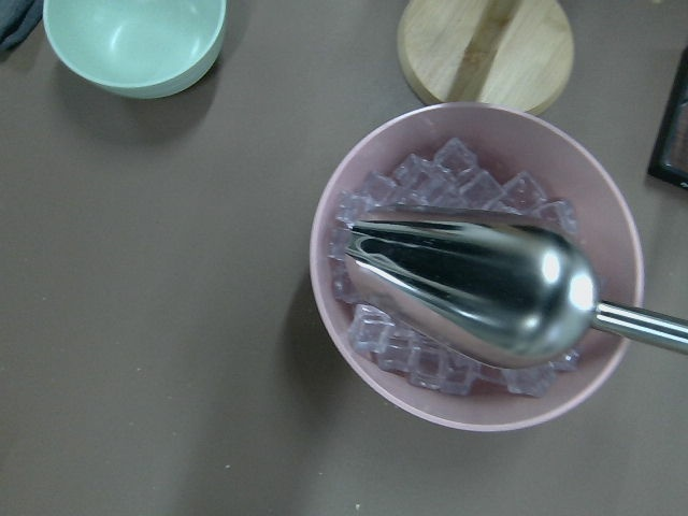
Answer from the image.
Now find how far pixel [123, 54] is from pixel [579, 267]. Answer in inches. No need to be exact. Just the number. 15
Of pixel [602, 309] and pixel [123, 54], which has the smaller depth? pixel [602, 309]
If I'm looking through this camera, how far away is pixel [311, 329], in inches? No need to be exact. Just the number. 15
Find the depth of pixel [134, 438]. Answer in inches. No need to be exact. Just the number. 14
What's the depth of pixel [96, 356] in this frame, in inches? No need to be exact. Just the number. 15
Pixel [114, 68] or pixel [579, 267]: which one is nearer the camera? pixel [579, 267]
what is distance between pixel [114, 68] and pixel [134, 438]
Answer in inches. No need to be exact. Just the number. 11
